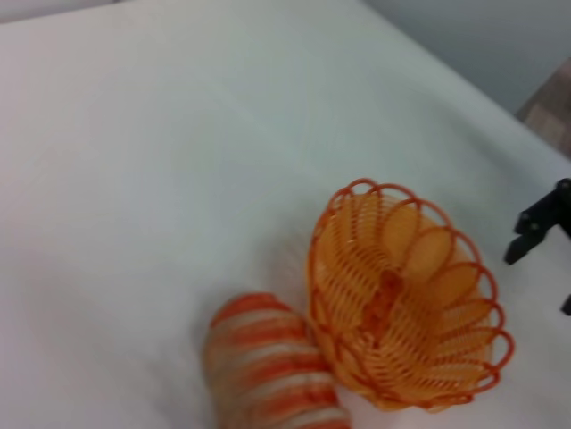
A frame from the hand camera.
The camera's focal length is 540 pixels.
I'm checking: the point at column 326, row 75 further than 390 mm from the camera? Yes
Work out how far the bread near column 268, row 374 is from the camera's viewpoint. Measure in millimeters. Approximately 251 mm
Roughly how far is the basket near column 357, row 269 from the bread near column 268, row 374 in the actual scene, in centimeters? Approximately 12.6 cm
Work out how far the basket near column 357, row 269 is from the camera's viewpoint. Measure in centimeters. Approximately 35.7 cm
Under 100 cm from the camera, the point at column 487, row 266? Yes
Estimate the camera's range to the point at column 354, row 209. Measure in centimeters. Approximately 36.1 cm
